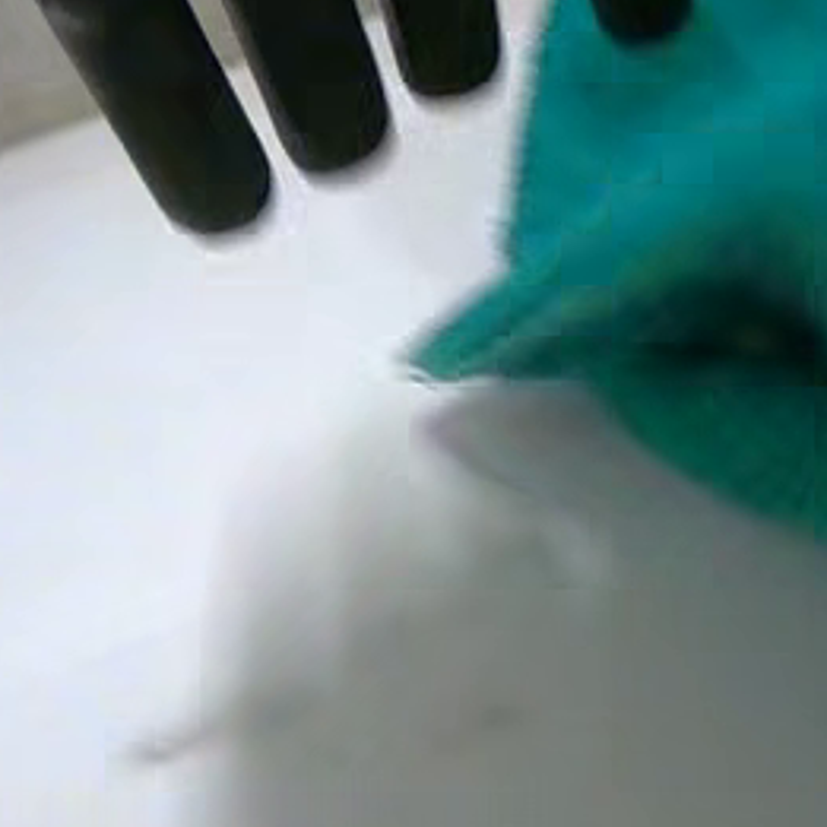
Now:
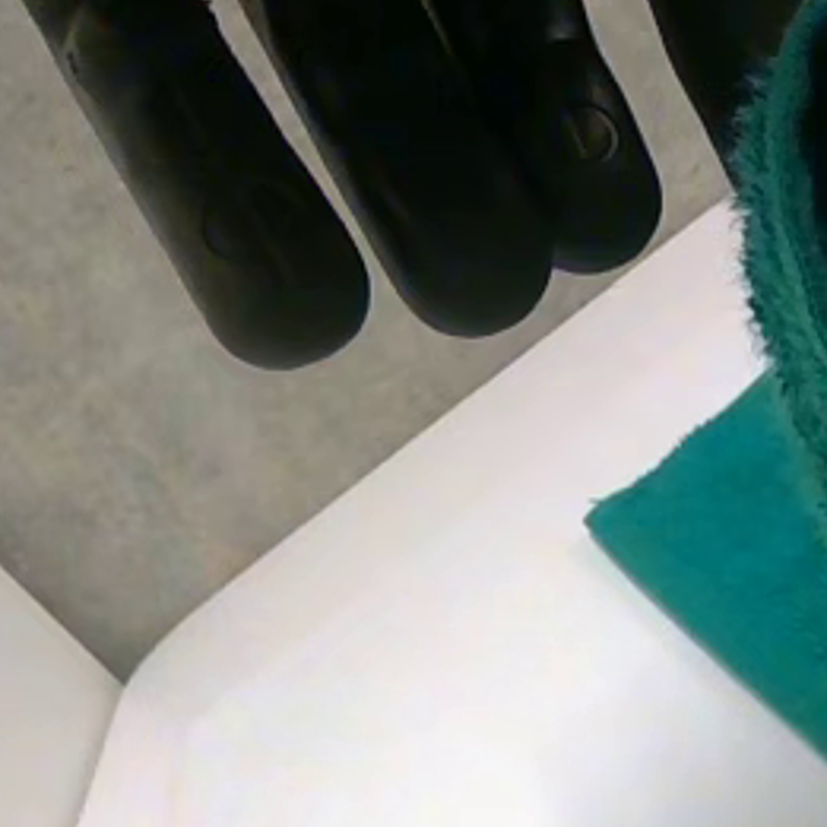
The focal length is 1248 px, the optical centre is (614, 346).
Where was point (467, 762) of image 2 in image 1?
[92, 315]
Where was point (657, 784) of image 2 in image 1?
[227, 350]
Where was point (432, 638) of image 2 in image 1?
[121, 225]
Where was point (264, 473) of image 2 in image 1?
[42, 63]
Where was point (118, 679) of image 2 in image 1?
out of view
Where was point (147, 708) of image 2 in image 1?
out of view
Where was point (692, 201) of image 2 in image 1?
out of view
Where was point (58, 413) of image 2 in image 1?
out of view
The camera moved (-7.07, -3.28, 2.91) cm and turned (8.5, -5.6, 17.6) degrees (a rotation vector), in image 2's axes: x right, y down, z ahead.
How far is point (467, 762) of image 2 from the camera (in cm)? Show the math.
In image 1: (92, 315)
Lens distortion: small
Without the rotation = (92, 315) rotated by (-8.5, 5.6, -17.6) degrees = (264, 635)
Shift in x = 264 − 467 = -203 px
Pixels from centre = 264 − 614 = -350 px
Depth = (focal length × move right − pixels from centre × move ahead) ÷ shift = (1248 × (-7.07) − (-350) × 2.91) ÷ (-203) = (-8823.36 − (-1018.5)) ÷ (-203) = -7804.86 ÷ (-203) = 38.4 cm
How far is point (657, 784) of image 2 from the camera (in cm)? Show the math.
In image 1: (227, 350)
Lens distortion: small
Without the rotation = (227, 350) rotated by (-8.5, 5.6, -17.6) degrees = (397, 630)
Shift in x = 397 − 657 = -260 px
Pixels from centre = 397 − 614 = -217 px
Depth = (focal length × move right − pixels from centre × move ahead) ÷ shift = (1248 × (-7.07) − (-217) × 2.91) ÷ (-260) = (-8823.36 − (-631.47)) ÷ (-260) = -8191.89 ÷ (-260) = 31.5 cm
